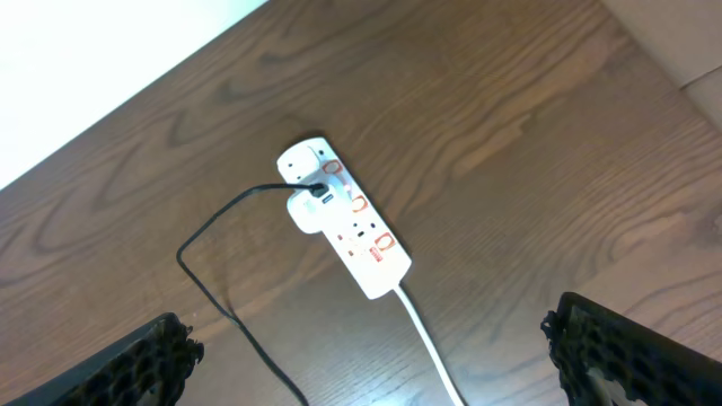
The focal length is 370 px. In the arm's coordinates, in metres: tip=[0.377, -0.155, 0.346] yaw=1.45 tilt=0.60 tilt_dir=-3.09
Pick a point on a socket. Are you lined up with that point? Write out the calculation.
Socket: at (336, 213)
Spot straight below the gripper: (392, 279)
Gap right in the image ≈ -0.061 m
Gap up in the image ≈ 0.072 m
Image right, in the arm's axes = (cos(yaw), sin(yaw)) = (cos(1.45), sin(1.45)) = (0.121, 0.993)
Image up, in the arm's axes = (-sin(yaw), cos(yaw)) = (-0.993, 0.121)
Move = gap right × image right + gap up × image up = -0.061 × (0.121, 0.993) + 0.072 × (-0.993, 0.121) = (-0.079, -0.052) m
New position = tip + move = (0.377, -0.155) + (-0.079, -0.052) = (0.298, -0.207) m
Distance to move = √((-0.079)² + (-0.052)²) = 0.095 m
Lined up (within 0.02 m)? 0.095 ≥ 0.02, so no
